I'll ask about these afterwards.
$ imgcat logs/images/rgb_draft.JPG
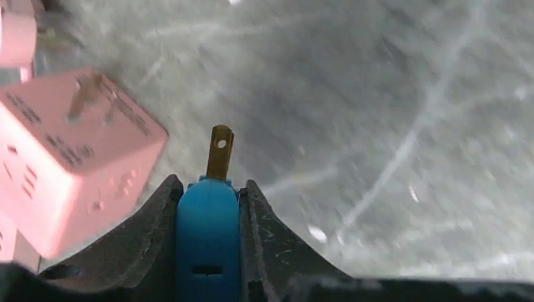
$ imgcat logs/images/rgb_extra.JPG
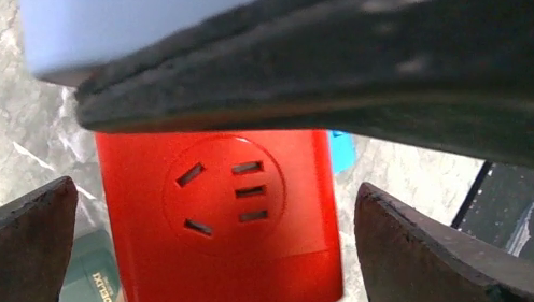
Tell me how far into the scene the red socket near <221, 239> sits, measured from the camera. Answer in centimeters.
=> Approx. 11.7 cm
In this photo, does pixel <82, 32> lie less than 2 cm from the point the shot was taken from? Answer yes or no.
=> No
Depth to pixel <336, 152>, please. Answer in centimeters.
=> Approx. 33.8 cm
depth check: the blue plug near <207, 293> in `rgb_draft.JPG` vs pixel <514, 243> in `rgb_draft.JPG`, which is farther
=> Pixel <514, 243> in `rgb_draft.JPG`
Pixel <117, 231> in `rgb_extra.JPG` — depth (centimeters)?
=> Approx. 11.4 cm
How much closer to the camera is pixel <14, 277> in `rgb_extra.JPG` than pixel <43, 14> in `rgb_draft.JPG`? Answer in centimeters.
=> 14.1 cm
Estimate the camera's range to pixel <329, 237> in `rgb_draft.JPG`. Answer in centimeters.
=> Approx. 20.0 cm
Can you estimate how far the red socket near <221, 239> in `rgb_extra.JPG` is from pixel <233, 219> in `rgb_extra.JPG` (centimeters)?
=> Approx. 0.6 cm
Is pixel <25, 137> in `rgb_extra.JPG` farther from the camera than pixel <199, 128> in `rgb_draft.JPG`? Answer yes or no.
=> Yes
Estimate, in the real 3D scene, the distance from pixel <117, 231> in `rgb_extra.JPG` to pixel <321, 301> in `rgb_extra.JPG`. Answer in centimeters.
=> Approx. 5.6 cm
